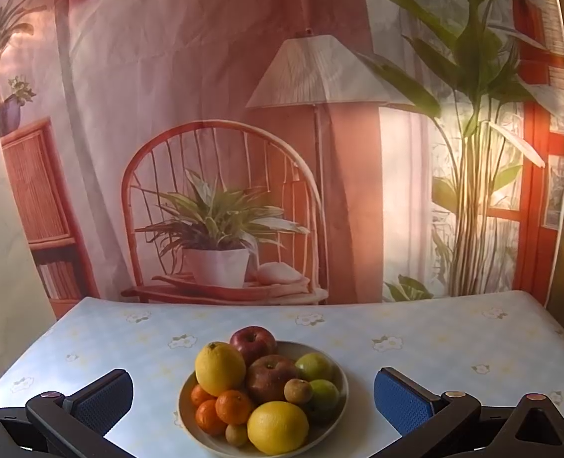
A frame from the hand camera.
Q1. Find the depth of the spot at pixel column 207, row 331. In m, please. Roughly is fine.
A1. roughly 0.56 m

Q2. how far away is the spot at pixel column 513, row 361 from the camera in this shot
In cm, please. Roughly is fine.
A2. roughly 41 cm

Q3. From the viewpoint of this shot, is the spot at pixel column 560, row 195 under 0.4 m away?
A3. no

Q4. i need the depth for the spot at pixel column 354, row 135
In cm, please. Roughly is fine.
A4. roughly 62 cm

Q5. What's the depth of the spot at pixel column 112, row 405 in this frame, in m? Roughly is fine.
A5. roughly 0.10 m

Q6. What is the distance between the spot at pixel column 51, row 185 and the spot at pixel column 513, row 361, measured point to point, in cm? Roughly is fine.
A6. roughly 93 cm

